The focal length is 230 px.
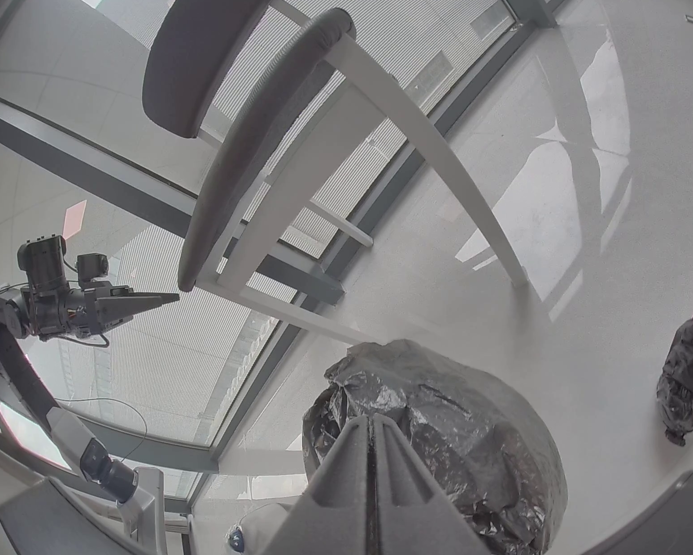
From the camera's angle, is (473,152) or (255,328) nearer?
(473,152)

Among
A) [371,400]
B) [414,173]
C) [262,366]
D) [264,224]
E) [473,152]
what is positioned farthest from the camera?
[262,366]

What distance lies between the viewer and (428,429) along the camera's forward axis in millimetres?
105

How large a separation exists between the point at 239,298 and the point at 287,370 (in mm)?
591

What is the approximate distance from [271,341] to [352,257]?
19.00 inches

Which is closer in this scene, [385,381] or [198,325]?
[385,381]

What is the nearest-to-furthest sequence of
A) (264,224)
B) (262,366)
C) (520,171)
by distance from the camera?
(264,224) < (520,171) < (262,366)

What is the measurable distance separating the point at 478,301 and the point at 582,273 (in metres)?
0.185

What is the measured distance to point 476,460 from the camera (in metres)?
0.085

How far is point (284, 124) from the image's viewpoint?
16.1 centimetres

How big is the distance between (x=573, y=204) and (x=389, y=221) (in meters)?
0.510

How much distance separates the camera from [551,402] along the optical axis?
0.722 feet

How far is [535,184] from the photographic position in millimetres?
368

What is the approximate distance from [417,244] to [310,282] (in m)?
0.327

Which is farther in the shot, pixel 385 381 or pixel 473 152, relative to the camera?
pixel 473 152

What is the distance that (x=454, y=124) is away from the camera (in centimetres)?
66.4

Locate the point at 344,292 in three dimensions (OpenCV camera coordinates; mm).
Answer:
(-6, 50, 756)

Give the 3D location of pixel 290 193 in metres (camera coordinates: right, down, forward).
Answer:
(-0.052, -0.078, 0.210)

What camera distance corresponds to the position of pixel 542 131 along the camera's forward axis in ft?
1.267

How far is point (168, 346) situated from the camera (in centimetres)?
80.8

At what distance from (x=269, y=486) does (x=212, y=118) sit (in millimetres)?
1142

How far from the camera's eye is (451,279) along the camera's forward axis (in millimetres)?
450

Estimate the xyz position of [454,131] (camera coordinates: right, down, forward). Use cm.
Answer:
(34.4, -49.2, 65.4)
